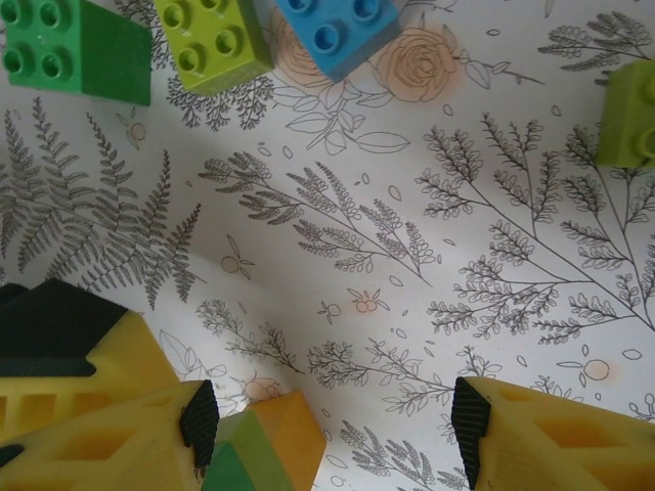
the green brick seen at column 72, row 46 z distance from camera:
14 centimeters
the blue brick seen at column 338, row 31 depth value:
13 centimeters
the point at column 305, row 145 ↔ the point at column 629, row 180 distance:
12 centimeters
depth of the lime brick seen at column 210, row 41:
15 centimeters
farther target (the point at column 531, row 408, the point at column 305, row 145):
the point at column 305, row 145
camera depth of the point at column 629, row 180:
14 centimeters
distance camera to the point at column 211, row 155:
18 centimeters
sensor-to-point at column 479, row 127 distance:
15 centimeters
